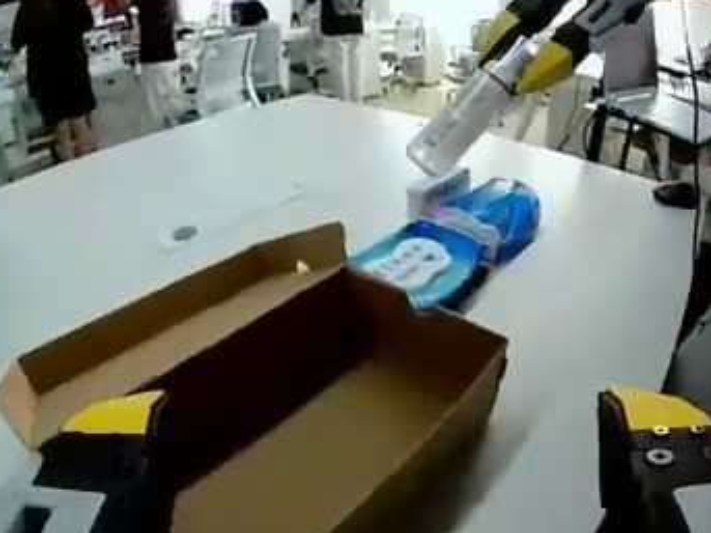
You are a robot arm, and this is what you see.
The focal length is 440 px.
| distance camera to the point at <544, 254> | 53cm. |
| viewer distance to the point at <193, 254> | 56cm. |
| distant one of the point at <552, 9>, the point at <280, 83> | The point at <280, 83>. |
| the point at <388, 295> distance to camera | 35cm. |
